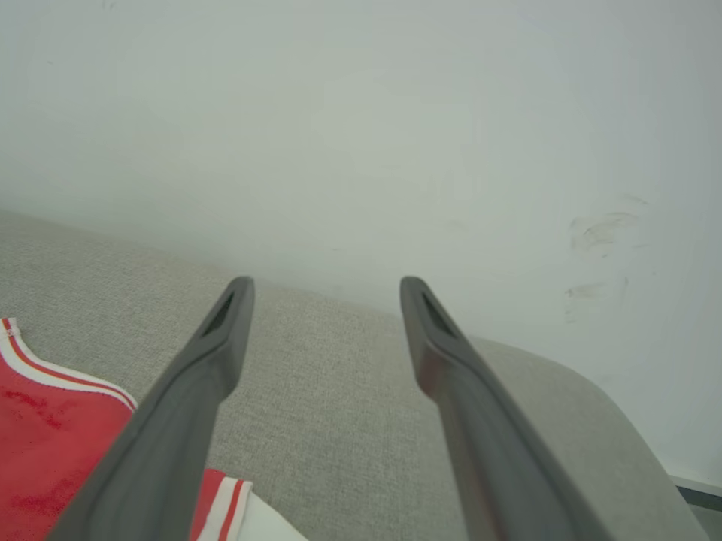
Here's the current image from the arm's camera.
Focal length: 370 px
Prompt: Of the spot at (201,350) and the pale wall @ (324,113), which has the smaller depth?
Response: spot at (201,350)

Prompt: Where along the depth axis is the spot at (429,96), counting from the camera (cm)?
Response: 48.4

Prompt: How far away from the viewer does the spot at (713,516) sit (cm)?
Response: 75.0

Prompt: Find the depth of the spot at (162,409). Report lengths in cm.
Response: 6.6

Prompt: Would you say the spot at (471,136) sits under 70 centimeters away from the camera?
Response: Yes

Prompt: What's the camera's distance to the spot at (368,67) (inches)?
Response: 18.7

